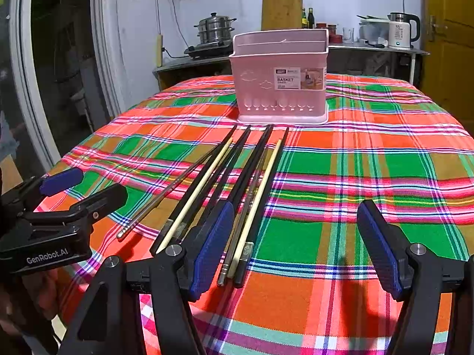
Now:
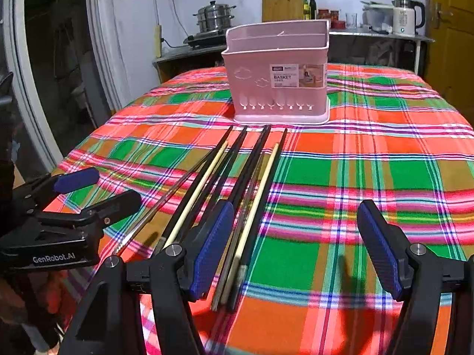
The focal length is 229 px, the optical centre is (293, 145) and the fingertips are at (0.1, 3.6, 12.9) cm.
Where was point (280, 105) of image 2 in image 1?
[283, 106]
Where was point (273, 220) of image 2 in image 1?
[278, 203]
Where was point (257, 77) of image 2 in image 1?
[262, 80]
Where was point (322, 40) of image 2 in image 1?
[322, 46]
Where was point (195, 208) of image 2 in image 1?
[202, 195]
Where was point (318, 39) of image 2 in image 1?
[319, 45]
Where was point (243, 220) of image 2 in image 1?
[249, 204]
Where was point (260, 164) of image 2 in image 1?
[264, 157]
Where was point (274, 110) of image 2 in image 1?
[277, 111]
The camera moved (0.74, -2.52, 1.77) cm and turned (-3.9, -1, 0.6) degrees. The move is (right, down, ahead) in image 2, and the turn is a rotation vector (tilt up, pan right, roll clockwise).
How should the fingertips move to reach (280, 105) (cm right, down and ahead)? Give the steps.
Match in image 1: (283, 106)
Lens distortion: small
With the camera's turn undone = (283, 106) rotated by (3.9, 1, -0.6) degrees = (286, 90)
Shift in y = 90 − 105 = -15 px
Pixels from centre = 90 − 145 = -55 px
Depth = (focal length × move down − pixels from centre × move ahead) / shift = (229 × (-2.52) − (-55) × 1.77) / (-15) = (-577.08 − (-97.35)) / (-15) = -479.73 / (-15) = 32.0 cm
Right of the camera = (x − centre x) × depth / focal length = (280 − 293) × 32.0 / 229 = -1.8 cm
Down from the camera = (y − centre y) × depth / focal length = (105 − 145) × 32.0 / 229 = -5.6 cm
From the fingertips = (right, down, depth) − fingertips = (-1.8, -5.6, 32.0) − (0.1, 3.6, 12.9) = (-1.9, -9.2, 19.1) cm
Between the fingers? no
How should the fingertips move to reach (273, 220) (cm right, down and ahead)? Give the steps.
Match in image 1: (278, 203)
Lens distortion: small
With the camera's turn undone = (278, 203) rotated by (3.9, 1, -0.6) degrees = (283, 187)
Shift in y = 187 − 220 = -33 px
Pixels from centre = 187 − 145 = 42 px
Depth = (focal length × move down − pixels from centre × move ahead) / shift = (229 × (-2.52) − 42 × 1.77) / (-33) = (-577.08 − 74.34) / (-33) = -651.42 / (-33) = 19.7 cm
Right of the camera ≈ -1.8 cm
Down from the camera ≈ 6.7 cm
From the fingertips = (right, down, depth) − fingertips = (-1.8, 6.7, 19.7) − (0.1, 3.6, 12.9) = (-1.9, 3.1, 6.8) cm
Between the fingers? no
